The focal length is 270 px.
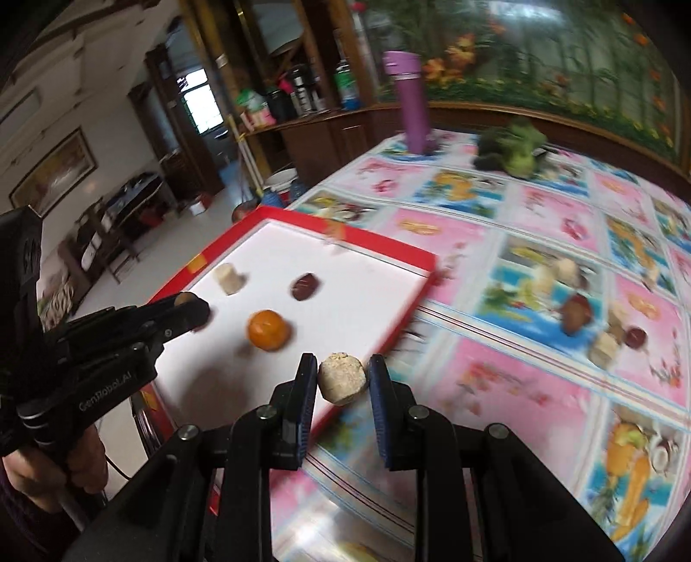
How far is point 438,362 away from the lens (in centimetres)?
17.9

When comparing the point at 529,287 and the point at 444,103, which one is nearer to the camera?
the point at 529,287

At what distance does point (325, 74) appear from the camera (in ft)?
3.718

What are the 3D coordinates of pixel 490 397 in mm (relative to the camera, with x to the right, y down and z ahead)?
(100, 71, 149)

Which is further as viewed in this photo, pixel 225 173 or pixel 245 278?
pixel 225 173

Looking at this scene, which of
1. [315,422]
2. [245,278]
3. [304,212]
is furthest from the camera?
[304,212]

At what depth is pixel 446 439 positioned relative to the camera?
0.064 metres

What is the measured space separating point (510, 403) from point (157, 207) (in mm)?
4370

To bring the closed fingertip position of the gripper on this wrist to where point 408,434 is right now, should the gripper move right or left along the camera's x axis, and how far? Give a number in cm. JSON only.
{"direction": "right", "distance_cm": 2.0}

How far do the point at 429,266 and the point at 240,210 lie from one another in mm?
2273

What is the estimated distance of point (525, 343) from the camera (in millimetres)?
167

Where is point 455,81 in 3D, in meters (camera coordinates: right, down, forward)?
(0.530, -0.989, 0.871)

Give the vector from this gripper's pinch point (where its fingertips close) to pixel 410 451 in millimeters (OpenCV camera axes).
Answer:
(19, 10, -63)

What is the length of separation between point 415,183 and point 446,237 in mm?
147

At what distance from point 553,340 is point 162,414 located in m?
0.332

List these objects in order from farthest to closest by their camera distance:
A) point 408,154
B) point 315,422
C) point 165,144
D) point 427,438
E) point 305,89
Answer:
point 165,144 > point 305,89 > point 408,154 > point 315,422 > point 427,438

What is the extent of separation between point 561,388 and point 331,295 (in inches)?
8.27

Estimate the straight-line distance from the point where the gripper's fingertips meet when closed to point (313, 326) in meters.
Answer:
0.098

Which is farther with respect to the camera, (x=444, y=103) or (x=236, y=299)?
(x=444, y=103)

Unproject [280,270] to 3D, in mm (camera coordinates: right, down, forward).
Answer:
(-67, -23, 284)

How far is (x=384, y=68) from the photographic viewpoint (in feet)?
3.362

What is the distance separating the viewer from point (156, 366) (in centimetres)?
23.5

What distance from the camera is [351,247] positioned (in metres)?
0.282

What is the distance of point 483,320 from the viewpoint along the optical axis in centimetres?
19.2

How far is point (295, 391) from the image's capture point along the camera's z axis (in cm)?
9.1

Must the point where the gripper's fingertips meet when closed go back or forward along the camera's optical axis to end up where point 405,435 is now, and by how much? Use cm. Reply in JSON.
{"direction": "back", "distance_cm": 5.7}

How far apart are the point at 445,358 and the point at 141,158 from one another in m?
5.185
